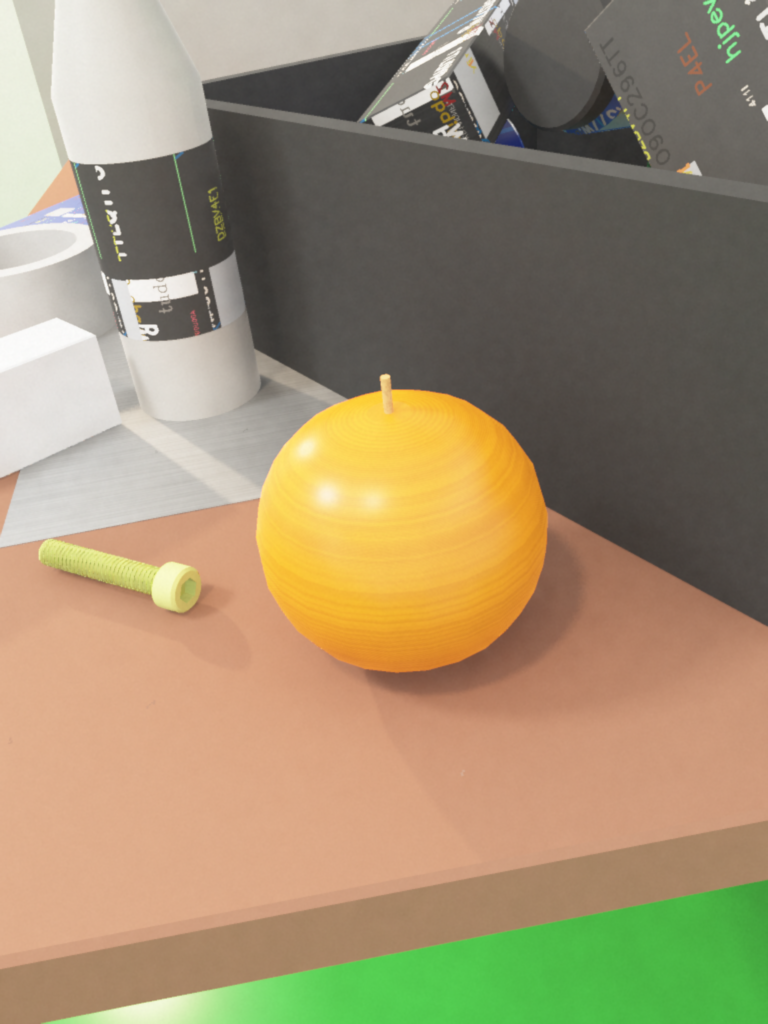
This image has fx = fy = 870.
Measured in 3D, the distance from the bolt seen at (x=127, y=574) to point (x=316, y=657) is 7.5 centimeters.
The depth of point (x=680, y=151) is 31.5 centimeters.
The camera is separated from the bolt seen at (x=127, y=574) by 29.3 centimeters.
